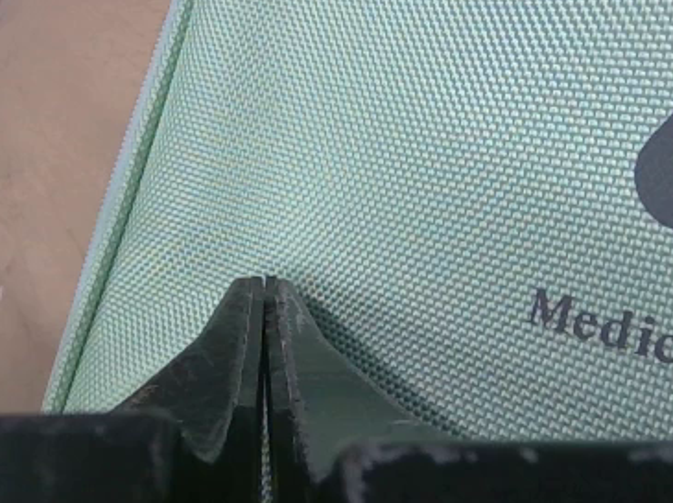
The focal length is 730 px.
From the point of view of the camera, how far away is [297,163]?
13.8 cm

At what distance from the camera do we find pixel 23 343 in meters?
0.31

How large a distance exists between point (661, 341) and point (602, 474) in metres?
0.07

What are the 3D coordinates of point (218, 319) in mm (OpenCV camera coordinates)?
(-19, 11, 116)

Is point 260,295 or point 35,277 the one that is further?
point 35,277

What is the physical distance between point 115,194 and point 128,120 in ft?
0.52

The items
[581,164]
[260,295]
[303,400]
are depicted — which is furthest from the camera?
[260,295]

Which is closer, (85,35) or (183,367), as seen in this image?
(183,367)

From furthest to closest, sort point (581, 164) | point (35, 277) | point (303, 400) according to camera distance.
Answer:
point (35, 277)
point (581, 164)
point (303, 400)

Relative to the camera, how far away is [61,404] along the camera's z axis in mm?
158

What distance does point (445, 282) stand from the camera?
11.8cm

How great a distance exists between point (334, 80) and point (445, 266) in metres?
0.04

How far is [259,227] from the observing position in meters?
0.14

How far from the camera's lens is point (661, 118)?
0.10 m

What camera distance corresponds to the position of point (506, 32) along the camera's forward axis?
0.12 m

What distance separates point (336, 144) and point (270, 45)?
28mm

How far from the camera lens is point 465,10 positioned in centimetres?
12.3

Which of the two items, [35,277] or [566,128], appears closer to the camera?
[566,128]

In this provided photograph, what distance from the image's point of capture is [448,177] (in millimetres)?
120

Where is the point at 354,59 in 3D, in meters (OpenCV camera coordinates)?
(0.003, -0.036, 0.134)

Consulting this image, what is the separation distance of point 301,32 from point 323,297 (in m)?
0.05

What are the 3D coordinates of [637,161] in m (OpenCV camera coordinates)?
(0.042, -0.013, 0.104)

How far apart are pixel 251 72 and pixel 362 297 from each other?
0.05m
